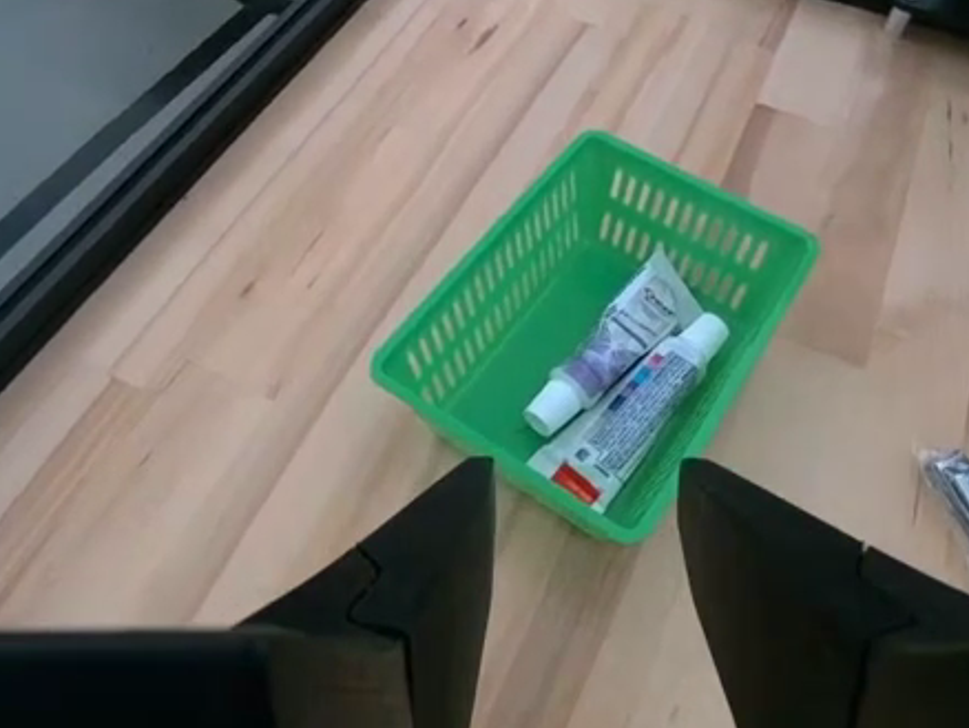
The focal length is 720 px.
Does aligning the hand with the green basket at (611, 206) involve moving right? yes
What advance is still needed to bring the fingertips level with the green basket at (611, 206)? 0.232 m
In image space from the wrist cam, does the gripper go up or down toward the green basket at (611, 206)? up
